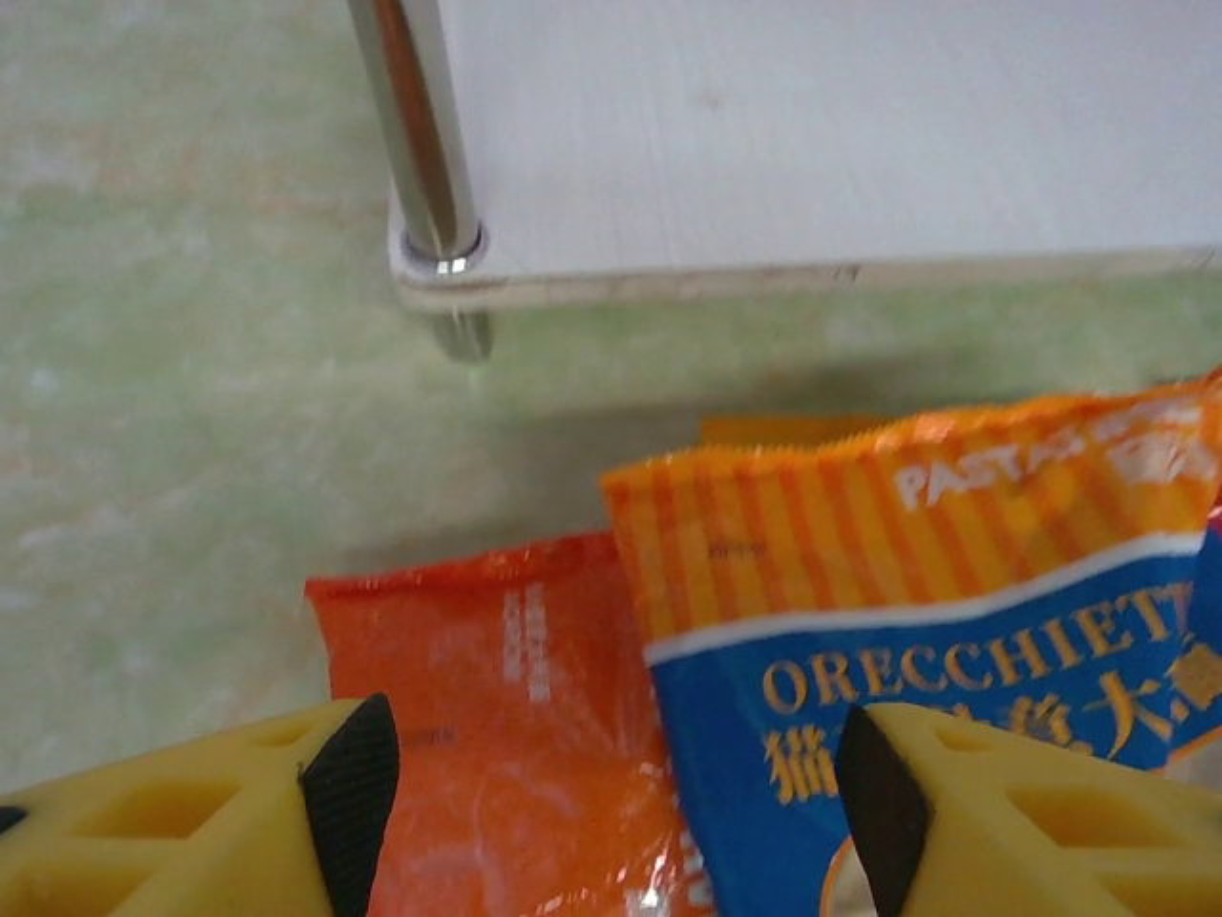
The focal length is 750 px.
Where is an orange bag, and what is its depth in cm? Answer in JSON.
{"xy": [537, 803], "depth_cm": 19.9}
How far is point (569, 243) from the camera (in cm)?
27.4
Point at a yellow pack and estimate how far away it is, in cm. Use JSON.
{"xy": [986, 564], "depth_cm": 19.8}
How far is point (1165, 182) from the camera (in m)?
0.31
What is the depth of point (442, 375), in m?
0.32
